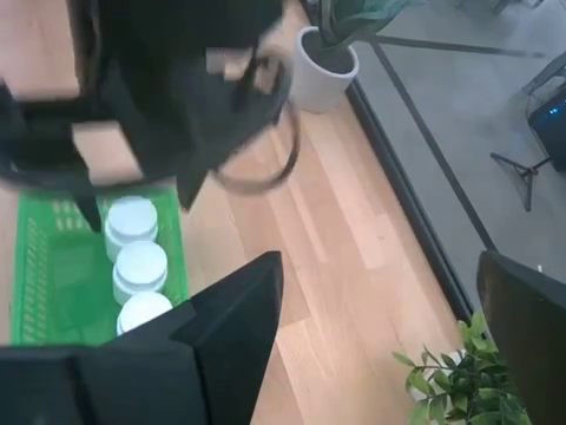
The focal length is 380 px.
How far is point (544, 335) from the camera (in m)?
0.077
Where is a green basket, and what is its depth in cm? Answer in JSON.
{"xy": [64, 308], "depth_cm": 31.9}
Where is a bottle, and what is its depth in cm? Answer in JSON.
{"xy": [132, 213], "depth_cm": 31.1}
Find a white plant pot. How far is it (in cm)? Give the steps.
Pixel: (318, 84)
Endpoints: (293, 59), (345, 89)
Size in pixels = sqrt((345 - 293)^2 + (89 - 59)^2) = 60 px
Actual size: about 8.1 cm
Distance from the camera = focal length * actual size / size in pixels = 380 * 8.1 / 60 = 51.3 cm
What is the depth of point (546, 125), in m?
2.879
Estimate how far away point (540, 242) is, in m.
2.301
